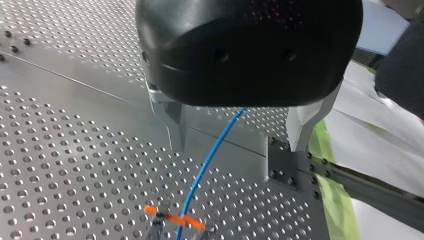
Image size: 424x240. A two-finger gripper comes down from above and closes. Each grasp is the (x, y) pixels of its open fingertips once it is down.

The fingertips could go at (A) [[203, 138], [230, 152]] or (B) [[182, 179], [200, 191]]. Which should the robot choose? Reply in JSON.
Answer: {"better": "A", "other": "off_balance"}

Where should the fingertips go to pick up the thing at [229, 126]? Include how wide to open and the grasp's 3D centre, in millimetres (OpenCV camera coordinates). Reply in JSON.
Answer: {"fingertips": [[205, 147], [221, 156]], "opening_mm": 27, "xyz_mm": [-4, 34, 446]}

